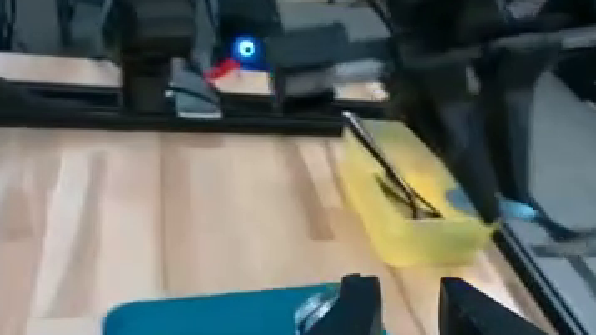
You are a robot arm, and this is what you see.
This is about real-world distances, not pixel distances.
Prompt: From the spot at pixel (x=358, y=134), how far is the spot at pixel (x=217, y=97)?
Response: ~20.1 centimetres

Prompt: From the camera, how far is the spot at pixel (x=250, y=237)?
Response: ~53.9 centimetres

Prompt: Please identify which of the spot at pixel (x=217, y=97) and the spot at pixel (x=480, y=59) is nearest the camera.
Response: The spot at pixel (x=480, y=59)

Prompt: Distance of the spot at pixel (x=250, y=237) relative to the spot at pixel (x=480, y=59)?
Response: ~34.1 centimetres

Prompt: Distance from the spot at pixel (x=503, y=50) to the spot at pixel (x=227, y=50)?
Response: ~199.8 centimetres

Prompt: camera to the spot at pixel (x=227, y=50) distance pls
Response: ~216.3 centimetres

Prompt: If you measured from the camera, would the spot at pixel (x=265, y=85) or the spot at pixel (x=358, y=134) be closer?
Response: The spot at pixel (x=358, y=134)

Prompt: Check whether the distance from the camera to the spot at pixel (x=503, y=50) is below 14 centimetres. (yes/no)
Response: No

